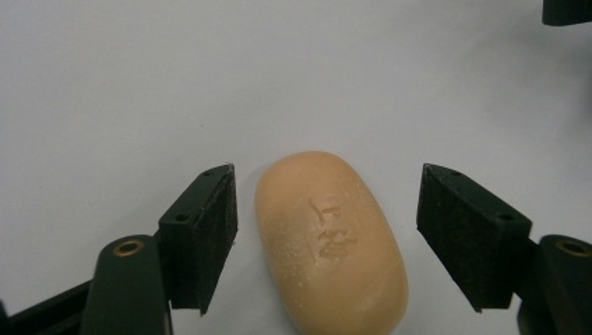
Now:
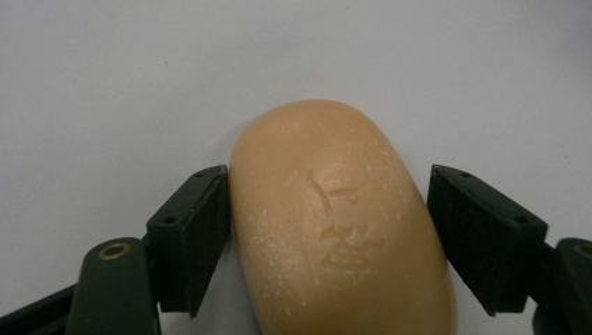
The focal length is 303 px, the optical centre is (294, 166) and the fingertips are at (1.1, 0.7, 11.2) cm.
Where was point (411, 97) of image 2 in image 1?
[376, 145]
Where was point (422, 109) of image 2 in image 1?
[384, 154]
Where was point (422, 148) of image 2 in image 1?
[385, 181]
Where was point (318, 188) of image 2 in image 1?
[315, 208]
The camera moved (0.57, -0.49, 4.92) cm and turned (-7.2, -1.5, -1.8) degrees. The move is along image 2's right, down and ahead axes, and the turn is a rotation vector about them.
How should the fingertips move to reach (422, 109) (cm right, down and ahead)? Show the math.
Match in image 1: (384, 154)
Lens distortion: small
Corrected for the turn = (384, 154) rotated by (7.2, 1.5, 1.8) degrees = (395, 118)
Parallax in x = 395 − 422 = -27 px
Pixels from centre = 395 − 294 = 101 px
Depth = (focal length × move right − pixels from centre × move ahead) / parallax = (303 × 0.57 − 101 × 4.92) / (-27) = (172.71 − 496.92) / (-27) = -324.21 / (-27) = 12.0 cm
Right of the camera = (x − centre x) × depth / focal length = (422 − 294) × 12.0 / 303 = 5.1 cm
Down from the camera = (y − centre y) × depth / focal length = (109 − 166) × 12.0 / 303 = -2.3 cm
From the fingertips = (right, down, depth) − fingertips = (5.1, -2.3, 12.0) − (1.1, 0.7, 11.2) = (4.0, -3.0, 0.8) cm
If I closed now, would that point be between the fingertips? no
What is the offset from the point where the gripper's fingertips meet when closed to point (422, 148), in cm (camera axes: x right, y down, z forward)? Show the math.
Match in image 1: (385, 181)
Lens distortion: small
Corrected for the turn = (385, 181) rotated by (7.2, 1.5, 1.8) degrees = (394, 146)
Parallax in x = 394 − 422 = -28 px
Pixels from centre = 394 − 294 = 100 px
Depth = (focal length × move right − pixels from centre × move ahead) / parallax = (303 × 0.57 − 100 × 4.92) / (-28) = (172.71 − 492) / (-28) = -319.29 / (-28) = 11.4 cm
Right of the camera = (x − centre x) × depth / focal length = (422 − 294) × 11.4 / 303 = 4.8 cm
Down from the camera = (y − centre y) × depth / focal length = (148 − 166) × 11.4 / 303 = -0.7 cm
From the fingertips = (right, down, depth) − fingertips = (4.8, -0.7, 11.4) − (1.1, 0.7, 11.2) = (3.7, -1.4, 0.2) cm
If I closed now, would that point be between the fingertips? maybe
